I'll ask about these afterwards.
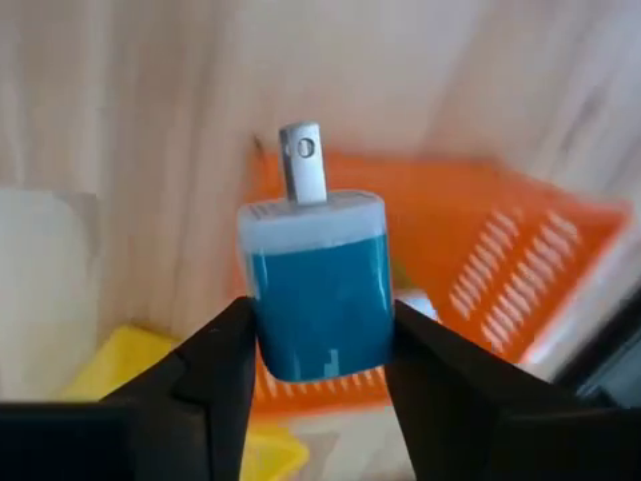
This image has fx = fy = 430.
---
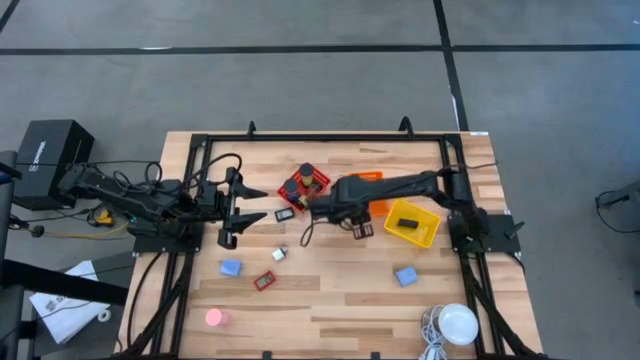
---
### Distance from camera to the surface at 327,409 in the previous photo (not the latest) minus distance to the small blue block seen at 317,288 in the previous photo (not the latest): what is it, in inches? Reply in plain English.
Along the optical axis, the surface at 327,409 in the previous photo (not the latest) is offset behind the small blue block seen at 317,288 in the previous photo (not the latest) by 4.5 inches.

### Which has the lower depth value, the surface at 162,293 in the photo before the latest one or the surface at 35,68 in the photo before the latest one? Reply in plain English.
Checking the surface at 162,293 in the photo before the latest one against the surface at 35,68 in the photo before the latest one, the one with less depth is the surface at 35,68 in the photo before the latest one.

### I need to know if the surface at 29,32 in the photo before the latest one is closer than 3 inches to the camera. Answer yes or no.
No.

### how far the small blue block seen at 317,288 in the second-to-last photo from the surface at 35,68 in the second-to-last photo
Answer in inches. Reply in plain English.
A string stretched from the small blue block seen at 317,288 in the second-to-last photo to the surface at 35,68 in the second-to-last photo would measure 4.8 inches.

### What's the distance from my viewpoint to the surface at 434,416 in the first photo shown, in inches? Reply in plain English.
Along the camera's viewing axis, the surface at 434,416 in the first photo shown is 3.1 inches out.

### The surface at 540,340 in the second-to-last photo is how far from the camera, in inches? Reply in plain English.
The distance between the lens and the surface at 540,340 in the second-to-last photo is 8.5 inches.

